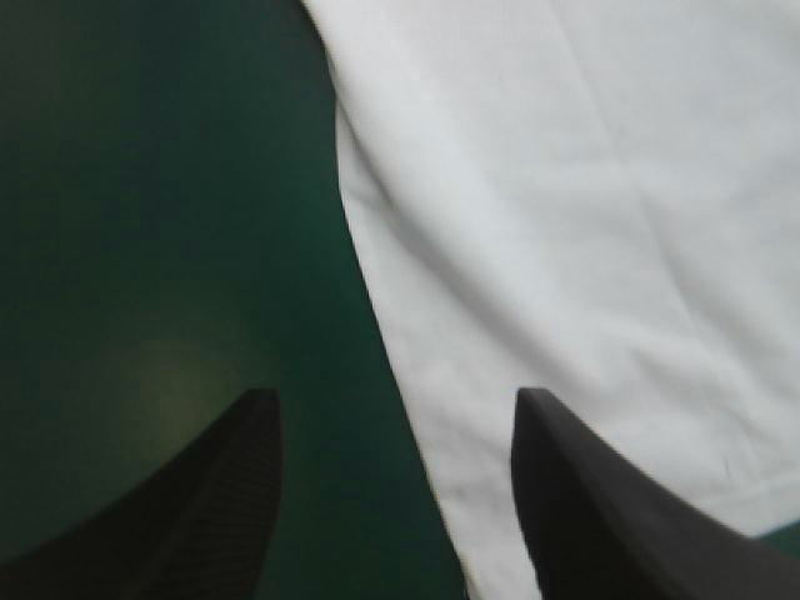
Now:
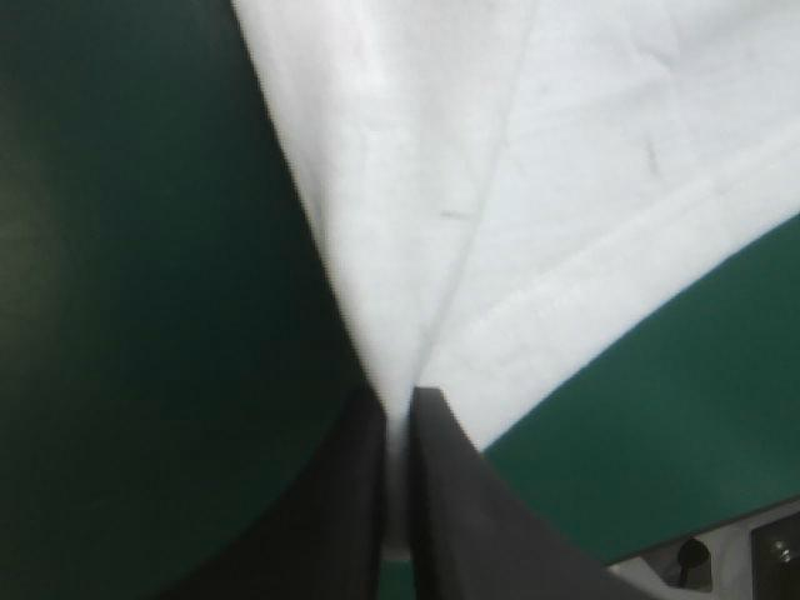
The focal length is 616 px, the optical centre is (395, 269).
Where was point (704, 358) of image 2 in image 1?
out of view
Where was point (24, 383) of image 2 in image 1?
out of view
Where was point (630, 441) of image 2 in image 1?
out of view
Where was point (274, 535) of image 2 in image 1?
on the gripper
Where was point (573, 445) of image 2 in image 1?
out of view
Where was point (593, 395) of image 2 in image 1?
out of view
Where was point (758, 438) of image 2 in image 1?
out of view
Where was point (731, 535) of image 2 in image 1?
out of view
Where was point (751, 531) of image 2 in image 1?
out of view
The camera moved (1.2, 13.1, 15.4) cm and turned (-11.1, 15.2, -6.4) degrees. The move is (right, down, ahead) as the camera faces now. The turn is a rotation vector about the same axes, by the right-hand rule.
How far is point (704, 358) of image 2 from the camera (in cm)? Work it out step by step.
Same point in image 1: out of view, so can't triangulate
Estimated depth ≈ 17.1 cm
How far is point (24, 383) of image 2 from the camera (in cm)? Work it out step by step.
Same point in image 1: out of view, so can't triangulate
Estimated depth ≈ 13.3 cm
